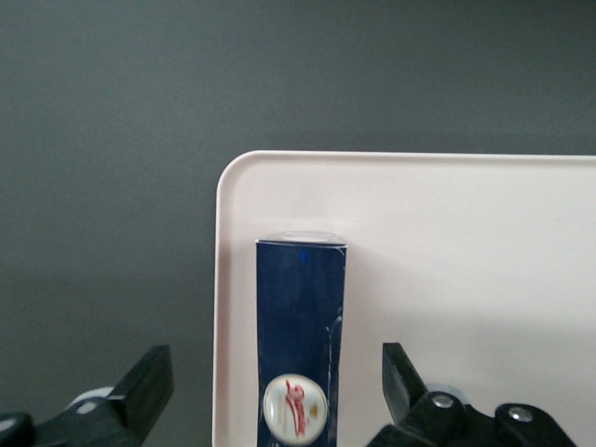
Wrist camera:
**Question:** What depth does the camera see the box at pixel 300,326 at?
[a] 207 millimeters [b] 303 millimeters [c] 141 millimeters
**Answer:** a

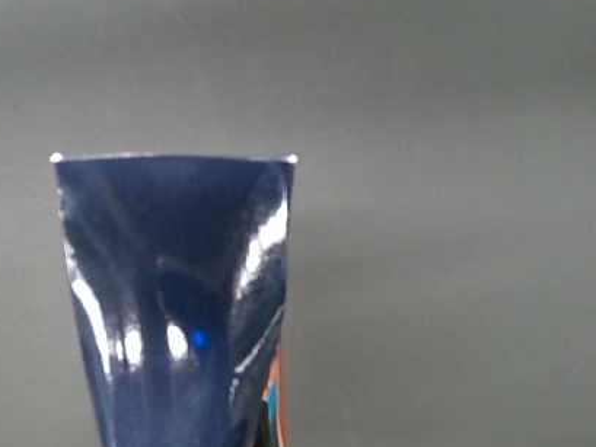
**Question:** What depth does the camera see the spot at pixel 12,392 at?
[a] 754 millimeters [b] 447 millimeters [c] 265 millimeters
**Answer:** b

